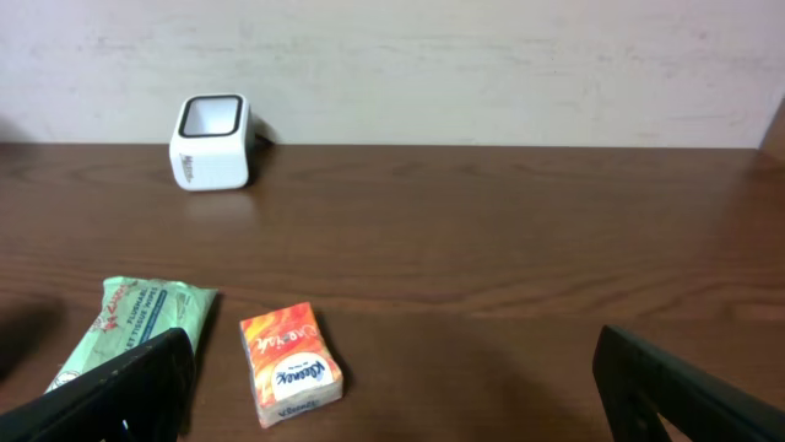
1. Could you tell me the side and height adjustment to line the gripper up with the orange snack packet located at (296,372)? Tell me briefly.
0.057 m to the left and 0.114 m down.
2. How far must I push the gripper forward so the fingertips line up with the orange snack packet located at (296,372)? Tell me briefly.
Approx. 0.109 m.
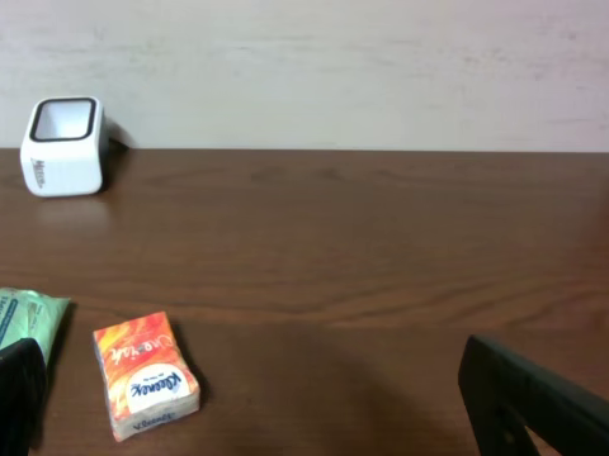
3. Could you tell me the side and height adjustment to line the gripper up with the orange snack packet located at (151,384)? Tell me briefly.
0.057 m to the left and 0.114 m down.
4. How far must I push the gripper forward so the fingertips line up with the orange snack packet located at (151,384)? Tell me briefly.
Approx. 0.109 m.
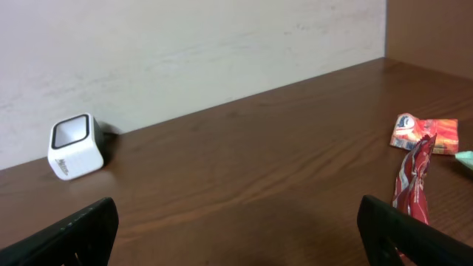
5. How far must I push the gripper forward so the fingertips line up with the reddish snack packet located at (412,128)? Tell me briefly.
Approx. 0.223 m.
